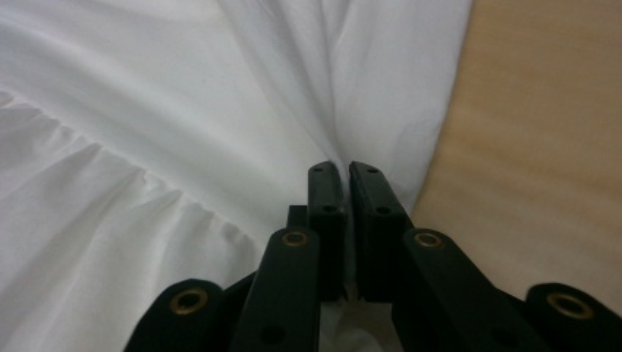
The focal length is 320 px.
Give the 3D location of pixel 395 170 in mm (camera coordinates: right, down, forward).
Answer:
(39, -2, 145)

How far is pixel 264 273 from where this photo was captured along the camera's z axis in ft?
0.205

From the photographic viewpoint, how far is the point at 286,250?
6.9 cm

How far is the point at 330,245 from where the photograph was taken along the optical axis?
0.267ft

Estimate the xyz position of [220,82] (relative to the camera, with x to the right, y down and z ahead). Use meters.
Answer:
(-0.050, -0.052, 0.178)

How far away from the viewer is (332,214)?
0.080 metres

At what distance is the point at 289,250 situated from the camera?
0.069 metres

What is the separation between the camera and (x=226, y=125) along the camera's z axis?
17.0cm

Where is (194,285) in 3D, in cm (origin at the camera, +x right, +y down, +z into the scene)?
(-2.3, 2.2, 6.3)

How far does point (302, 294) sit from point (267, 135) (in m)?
0.116

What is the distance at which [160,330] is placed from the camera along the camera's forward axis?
5.3 cm

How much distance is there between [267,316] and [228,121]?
0.442ft

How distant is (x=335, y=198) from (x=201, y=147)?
0.105 meters

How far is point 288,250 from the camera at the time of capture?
0.069 m

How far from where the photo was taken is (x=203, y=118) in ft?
0.567
